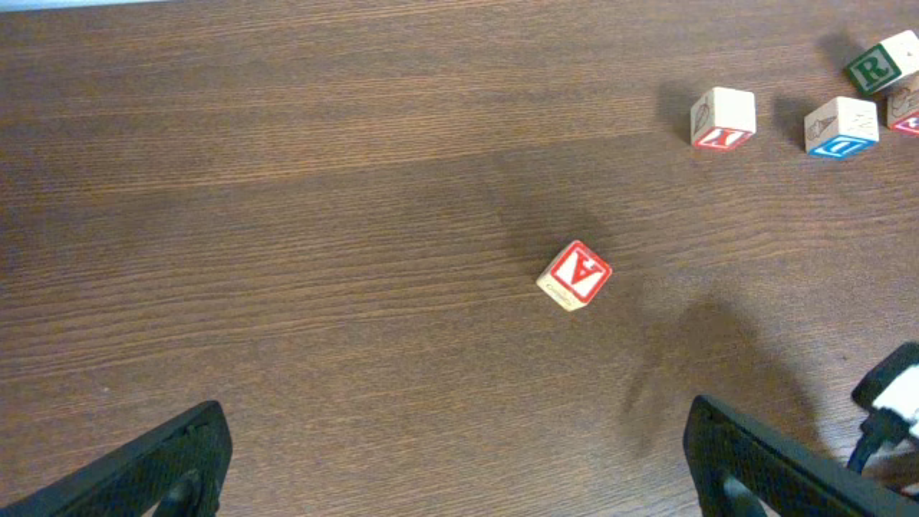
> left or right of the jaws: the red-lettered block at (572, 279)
right
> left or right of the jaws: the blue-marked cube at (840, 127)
right
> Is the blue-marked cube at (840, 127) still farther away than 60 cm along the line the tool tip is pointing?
nope
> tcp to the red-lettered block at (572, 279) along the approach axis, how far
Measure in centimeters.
17.5 cm
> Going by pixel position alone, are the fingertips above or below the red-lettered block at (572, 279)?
below
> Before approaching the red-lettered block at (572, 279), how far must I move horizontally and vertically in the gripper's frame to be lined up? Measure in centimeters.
right 6.7 cm, then down 6.1 cm
